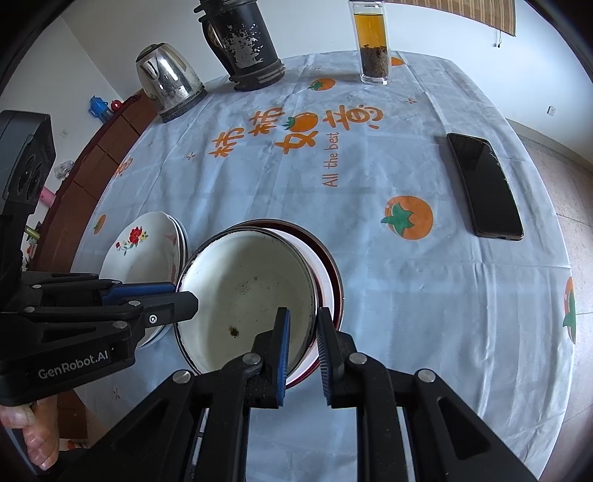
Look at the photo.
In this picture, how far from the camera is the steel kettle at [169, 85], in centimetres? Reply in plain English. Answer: The estimated depth of the steel kettle at [169, 85] from the camera is 41.2 centimetres.
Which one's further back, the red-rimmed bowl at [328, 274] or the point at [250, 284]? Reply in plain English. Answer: Out of the red-rimmed bowl at [328, 274] and the point at [250, 284], the one further from the camera is the point at [250, 284].
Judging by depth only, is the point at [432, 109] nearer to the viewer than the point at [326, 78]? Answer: yes
